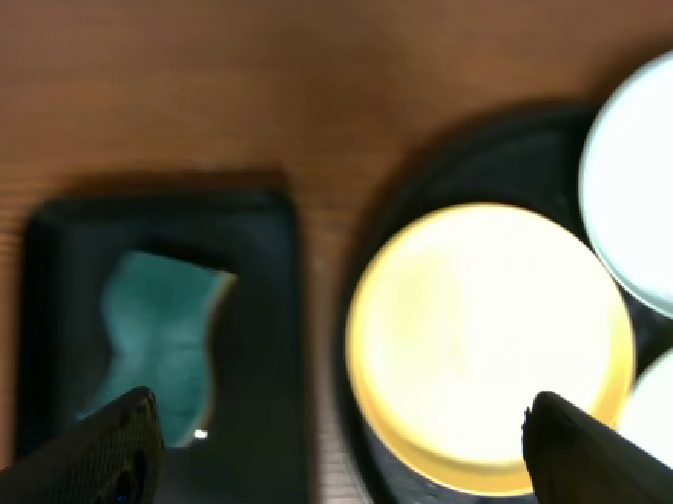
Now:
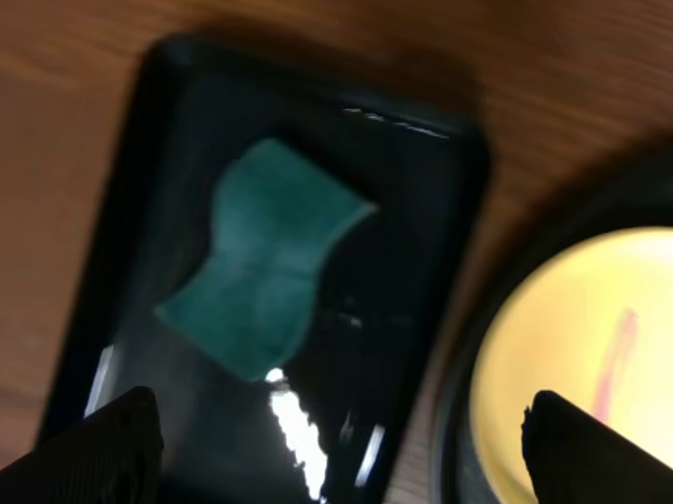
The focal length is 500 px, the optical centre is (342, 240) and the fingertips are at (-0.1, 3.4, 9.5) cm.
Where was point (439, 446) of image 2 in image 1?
[350, 446]
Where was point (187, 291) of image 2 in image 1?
[103, 391]
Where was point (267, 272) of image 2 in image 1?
[162, 353]
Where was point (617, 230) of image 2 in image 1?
[406, 225]
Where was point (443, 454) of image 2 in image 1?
[356, 451]
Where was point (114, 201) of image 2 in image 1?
[25, 343]
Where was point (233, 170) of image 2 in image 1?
[112, 285]
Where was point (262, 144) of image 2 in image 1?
[128, 258]
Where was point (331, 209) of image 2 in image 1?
[198, 287]
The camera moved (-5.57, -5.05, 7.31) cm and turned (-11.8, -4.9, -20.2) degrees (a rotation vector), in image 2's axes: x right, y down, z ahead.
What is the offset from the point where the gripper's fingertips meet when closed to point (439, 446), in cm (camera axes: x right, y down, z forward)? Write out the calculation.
Same point in image 1: (350, 446)
Lens distortion: small
With the camera's turn undone = (350, 446) rotated by (11.8, 4.9, 20.2) degrees = (340, 333)
Parallax in y = 333 - 446 = -113 px
Pixels from centre = 333 - 240 = 93 px
Depth = (focal length * move down - pixels from centre * move ahead) / parallax = (500 * (-5.05) - 93 * 7.31) / (-113) = (-2525 - 679.83) / (-113) = -3204.83 / (-113) = 28.4 cm
Right of the camera = (x - centre x) * depth / focal length = (439 - 342) * 28.4 / 500 = 5.5 cm
Down from the camera = (y - centre y) * depth / focal length = (446 - 240) * 28.4 / 500 = 11.7 cm
Offset = (right, down, depth) - fingertips = (5.5, 11.7, 28.4) - (-0.1, 3.4, 9.5) = (5.6, 8.3, 18.9) cm
Between the fingers? no
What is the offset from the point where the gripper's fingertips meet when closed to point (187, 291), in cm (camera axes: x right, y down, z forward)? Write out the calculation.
Same point in image 1: (103, 391)
Lens distortion: small
With the camera's turn undone = (103, 391) rotated by (11.8, 4.9, 20.2) degrees = (140, 204)
Parallax in y = 204 - 291 = -87 px
Pixels from centre = 204 - 240 = -36 px
Depth = (focal length * move down - pixels from centre * move ahead) / parallax = (500 * (-5.05) - (-36) * 7.31) / (-87) = (-2525 - (-263.16)) / (-87) = -2261.84 / (-87) = 26.0 cm
Right of the camera = (x - centre x) * depth / focal length = (187 - 342) * 26.0 / 500 = -8.1 cm
Down from the camera = (y - centre y) * depth / focal length = (291 - 240) * 26.0 / 500 = 2.7 cm
Offset = (right, down, depth) - fingertips = (-8.1, 2.7, 26.0) - (-0.1, 3.4, 9.5) = (-8.0, -0.7, 16.5) cm
Between the fingers? no
